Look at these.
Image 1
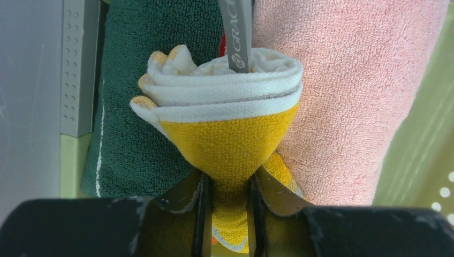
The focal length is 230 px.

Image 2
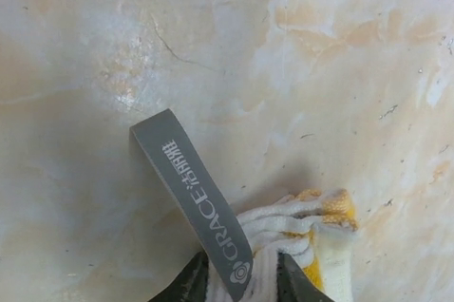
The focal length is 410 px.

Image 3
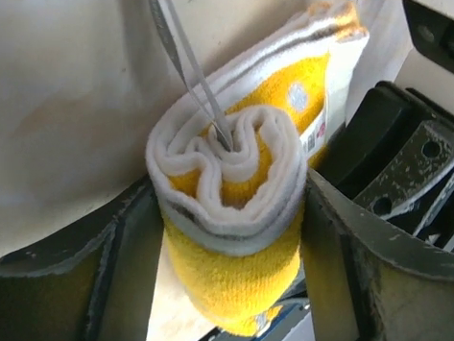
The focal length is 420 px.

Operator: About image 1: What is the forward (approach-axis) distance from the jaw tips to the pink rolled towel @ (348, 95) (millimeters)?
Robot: around 6 millimetres
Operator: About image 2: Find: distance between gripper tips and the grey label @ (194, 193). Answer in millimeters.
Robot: around 38 millimetres
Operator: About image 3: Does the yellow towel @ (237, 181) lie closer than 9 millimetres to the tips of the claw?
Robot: no
